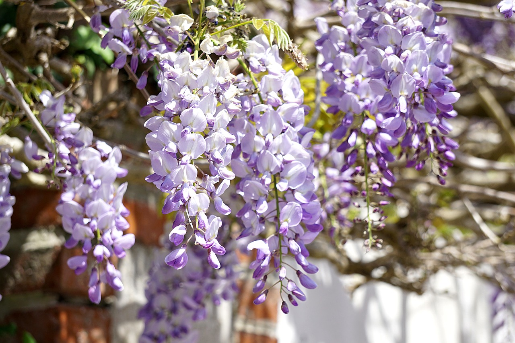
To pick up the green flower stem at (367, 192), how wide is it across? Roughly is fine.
Around 3 millimetres across.
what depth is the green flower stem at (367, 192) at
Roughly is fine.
Close to 677 millimetres.
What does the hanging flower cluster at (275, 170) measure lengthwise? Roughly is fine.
I'd guess 215 millimetres.
